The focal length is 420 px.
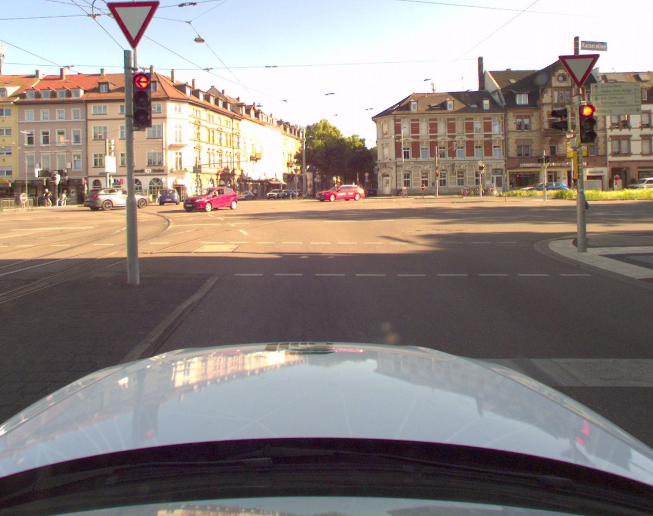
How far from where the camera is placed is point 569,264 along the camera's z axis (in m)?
8.32

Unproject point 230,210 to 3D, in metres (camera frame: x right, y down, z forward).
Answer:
(-6.03, -2.96, 25.51)

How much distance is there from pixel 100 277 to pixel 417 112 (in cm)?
5524

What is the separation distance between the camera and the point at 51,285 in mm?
6095

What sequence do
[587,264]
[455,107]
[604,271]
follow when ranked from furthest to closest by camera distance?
[455,107] > [587,264] > [604,271]

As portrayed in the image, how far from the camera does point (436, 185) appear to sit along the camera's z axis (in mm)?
52928

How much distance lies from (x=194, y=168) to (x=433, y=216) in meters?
45.8

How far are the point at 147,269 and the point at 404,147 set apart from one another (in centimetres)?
5396

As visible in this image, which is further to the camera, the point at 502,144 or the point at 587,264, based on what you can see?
the point at 502,144

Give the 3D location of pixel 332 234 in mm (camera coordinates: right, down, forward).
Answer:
(142, -745, 12639)

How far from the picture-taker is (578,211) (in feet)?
68.3

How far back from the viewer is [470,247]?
408 inches

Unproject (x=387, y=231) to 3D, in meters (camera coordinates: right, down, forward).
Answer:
(1.90, -0.87, 13.41)

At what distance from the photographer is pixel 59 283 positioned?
243 inches

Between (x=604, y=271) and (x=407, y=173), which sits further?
(x=407, y=173)

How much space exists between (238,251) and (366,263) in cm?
292

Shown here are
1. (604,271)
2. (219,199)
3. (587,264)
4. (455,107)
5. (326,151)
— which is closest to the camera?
(604,271)

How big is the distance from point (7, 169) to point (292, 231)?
6053 centimetres

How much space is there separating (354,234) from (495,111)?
5258 cm

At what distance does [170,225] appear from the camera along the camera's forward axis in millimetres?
16083

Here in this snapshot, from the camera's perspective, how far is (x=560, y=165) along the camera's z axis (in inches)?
2241

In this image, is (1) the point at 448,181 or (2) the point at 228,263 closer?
(2) the point at 228,263

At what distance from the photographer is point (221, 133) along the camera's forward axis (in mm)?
66229
